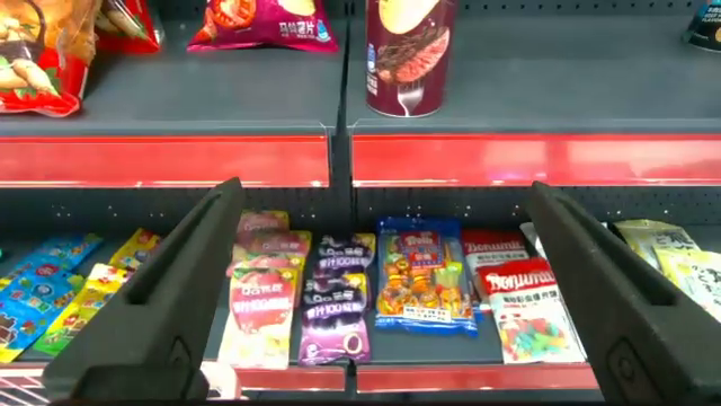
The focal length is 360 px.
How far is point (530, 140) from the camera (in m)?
0.266
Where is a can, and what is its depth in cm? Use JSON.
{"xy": [409, 24], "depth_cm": 24.0}
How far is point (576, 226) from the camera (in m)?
0.097
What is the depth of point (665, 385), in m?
0.069
